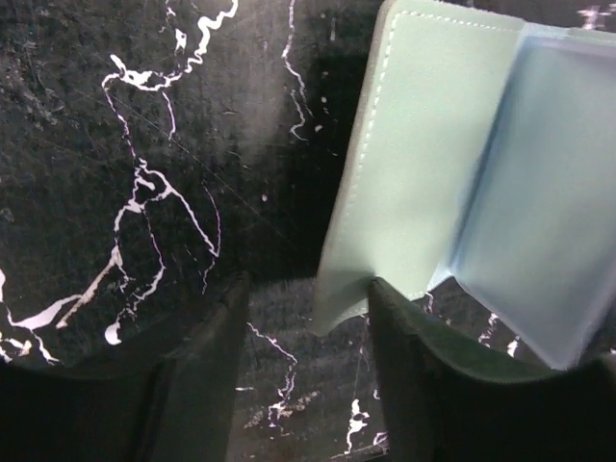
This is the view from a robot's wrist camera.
Depth reading at pixel (52, 64)? Use a full sentence. Answer: Pixel (52, 64) lies at roughly 10.7 cm from the camera.
Estimate the real-world distance between pixel (541, 72) and pixel (248, 80). Use a full sentence. Answer: The straight-line distance between pixel (541, 72) and pixel (248, 80) is 9.1 cm.
From pixel (423, 216), how far is pixel (83, 433)? Use a full sentence. Answer: The direct distance between pixel (423, 216) and pixel (83, 433) works out to 12.2 cm.
closer to camera: pixel (248, 80) or pixel (83, 433)? Use a full sentence. Answer: When pixel (248, 80) and pixel (83, 433) are compared by distance to the camera, the closer is pixel (83, 433).
